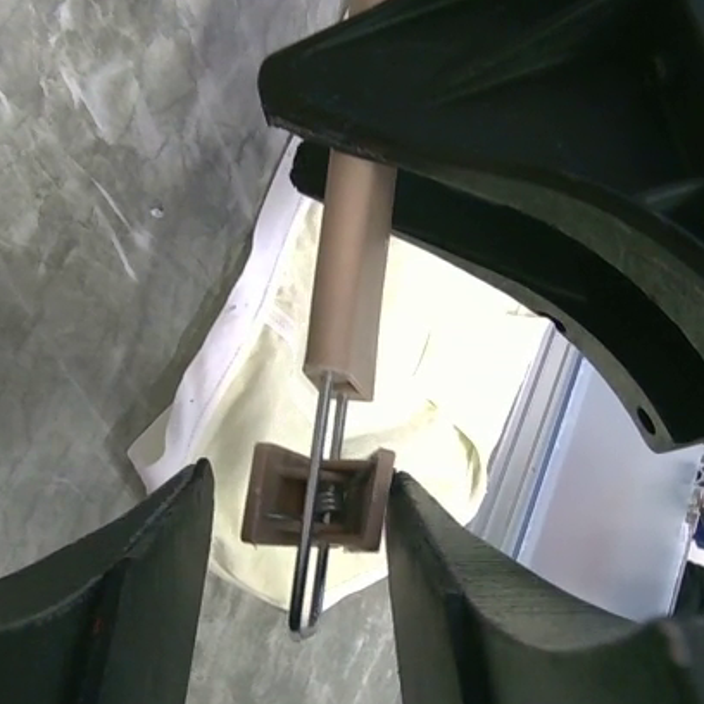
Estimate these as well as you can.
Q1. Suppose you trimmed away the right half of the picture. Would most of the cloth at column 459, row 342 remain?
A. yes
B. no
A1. B

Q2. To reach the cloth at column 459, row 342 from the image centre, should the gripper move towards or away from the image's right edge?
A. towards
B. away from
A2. A

